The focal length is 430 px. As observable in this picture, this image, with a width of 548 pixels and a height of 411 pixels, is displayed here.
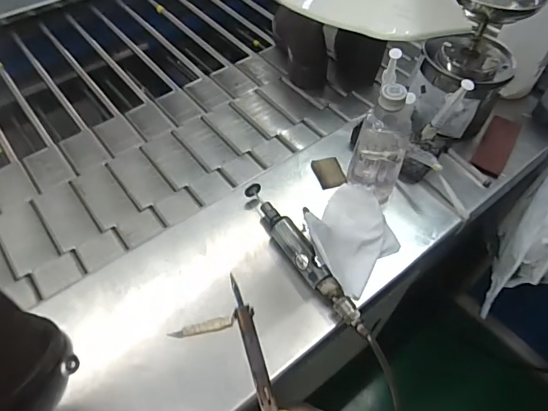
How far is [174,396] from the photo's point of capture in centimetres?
46.4

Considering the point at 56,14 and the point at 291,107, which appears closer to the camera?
the point at 291,107

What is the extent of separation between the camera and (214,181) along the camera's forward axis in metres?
0.706

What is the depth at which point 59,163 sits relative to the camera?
0.726m

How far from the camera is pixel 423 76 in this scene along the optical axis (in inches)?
27.39

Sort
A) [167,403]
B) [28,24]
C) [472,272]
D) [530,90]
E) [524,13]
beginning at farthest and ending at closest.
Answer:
1. [472,272]
2. [28,24]
3. [530,90]
4. [524,13]
5. [167,403]

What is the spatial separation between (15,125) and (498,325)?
1488 mm

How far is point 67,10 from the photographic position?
1045 mm

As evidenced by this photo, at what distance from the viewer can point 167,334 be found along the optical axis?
50.3cm

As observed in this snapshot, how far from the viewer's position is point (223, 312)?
51.8 cm

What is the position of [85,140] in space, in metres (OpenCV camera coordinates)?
(-0.340, -0.117, 0.761)

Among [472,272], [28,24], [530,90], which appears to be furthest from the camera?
[472,272]

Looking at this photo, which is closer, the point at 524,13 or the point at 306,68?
the point at 524,13

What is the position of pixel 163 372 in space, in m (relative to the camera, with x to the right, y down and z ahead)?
(-0.124, 0.188, 0.476)

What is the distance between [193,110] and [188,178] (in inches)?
7.01

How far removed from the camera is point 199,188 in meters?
0.698

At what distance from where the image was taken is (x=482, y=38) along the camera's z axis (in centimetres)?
68.4

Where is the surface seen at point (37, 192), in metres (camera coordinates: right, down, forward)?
(-0.385, -0.021, 0.686)

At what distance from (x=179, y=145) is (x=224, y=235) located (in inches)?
9.70

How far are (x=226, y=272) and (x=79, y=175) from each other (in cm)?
33.8

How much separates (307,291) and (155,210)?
0.279 m

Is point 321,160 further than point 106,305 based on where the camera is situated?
Yes

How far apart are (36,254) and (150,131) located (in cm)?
29.2
